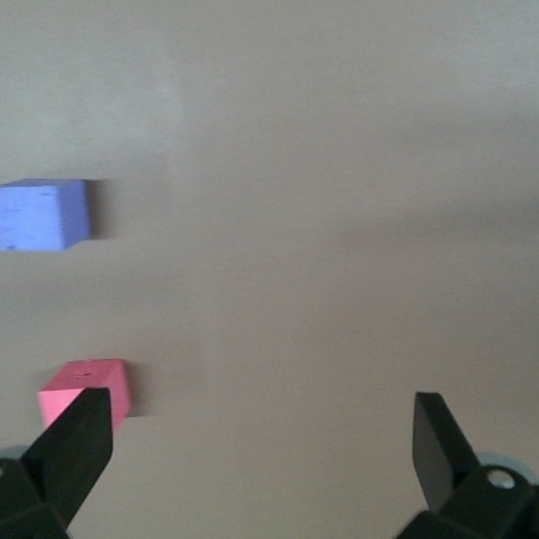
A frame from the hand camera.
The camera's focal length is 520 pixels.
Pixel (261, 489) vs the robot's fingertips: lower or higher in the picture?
lower
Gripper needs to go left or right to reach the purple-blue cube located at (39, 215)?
left
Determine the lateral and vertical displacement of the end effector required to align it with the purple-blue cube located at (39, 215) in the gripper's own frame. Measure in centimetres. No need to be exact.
22 to the left / 5 up
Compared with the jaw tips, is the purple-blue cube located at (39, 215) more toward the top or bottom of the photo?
top
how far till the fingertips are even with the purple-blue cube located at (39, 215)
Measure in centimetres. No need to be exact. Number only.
29
